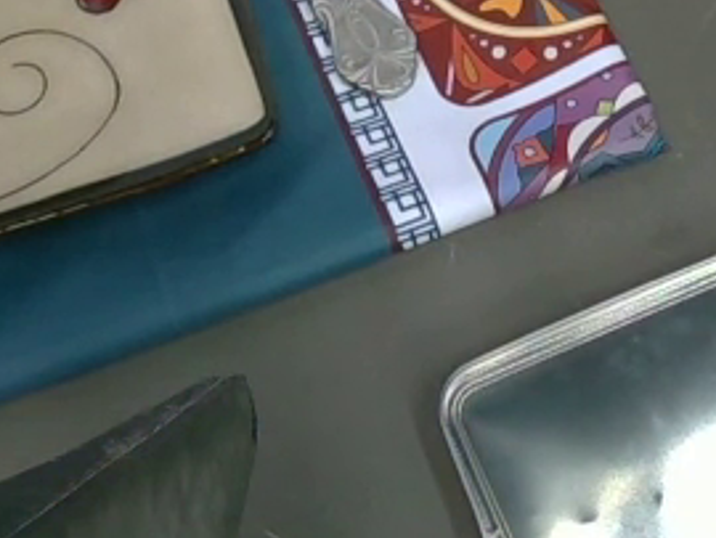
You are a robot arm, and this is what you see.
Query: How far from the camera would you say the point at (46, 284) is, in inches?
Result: 12.1 inches
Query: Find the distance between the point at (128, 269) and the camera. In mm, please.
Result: 307 millimeters
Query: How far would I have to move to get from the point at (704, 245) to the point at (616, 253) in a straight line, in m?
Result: 0.027 meters
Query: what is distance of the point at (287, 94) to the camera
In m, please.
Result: 0.321 meters
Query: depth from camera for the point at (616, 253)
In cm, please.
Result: 30.2 centimeters
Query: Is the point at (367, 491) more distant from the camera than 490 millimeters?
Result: no
